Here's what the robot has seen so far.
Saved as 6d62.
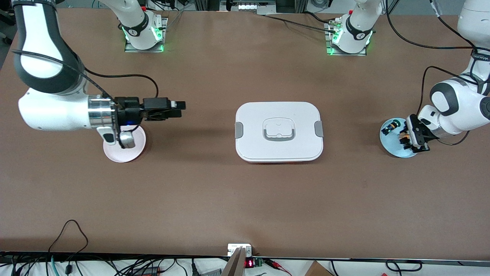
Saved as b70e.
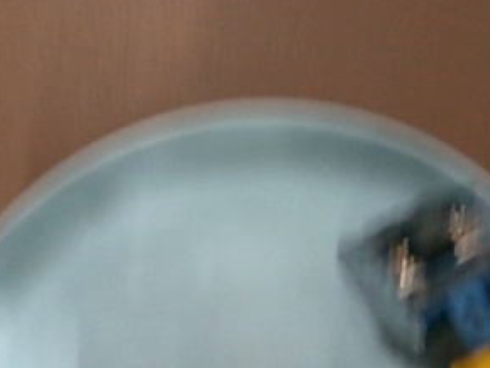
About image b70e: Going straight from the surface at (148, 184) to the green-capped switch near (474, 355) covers 92 mm.
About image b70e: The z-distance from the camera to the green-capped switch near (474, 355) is 148 mm.
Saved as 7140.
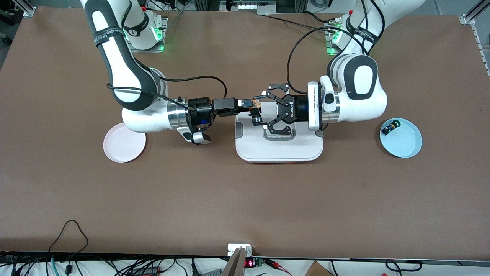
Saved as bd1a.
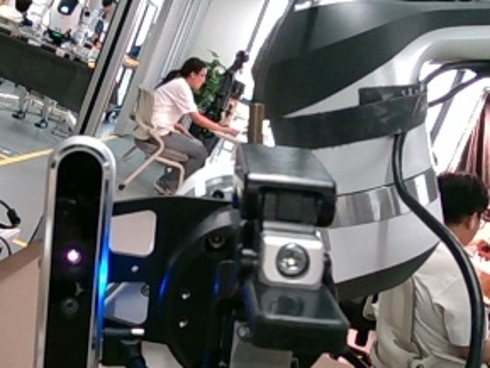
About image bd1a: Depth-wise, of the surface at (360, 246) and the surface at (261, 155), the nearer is the surface at (261, 155).
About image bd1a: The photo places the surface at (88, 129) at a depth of 1338 mm.
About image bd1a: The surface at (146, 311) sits 259 mm from the camera.
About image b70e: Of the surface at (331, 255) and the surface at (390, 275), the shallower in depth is the surface at (390, 275).
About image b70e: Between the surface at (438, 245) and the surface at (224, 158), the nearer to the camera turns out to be the surface at (438, 245).
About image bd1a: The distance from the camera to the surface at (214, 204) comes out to 270 mm.
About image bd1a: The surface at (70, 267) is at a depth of 216 mm.
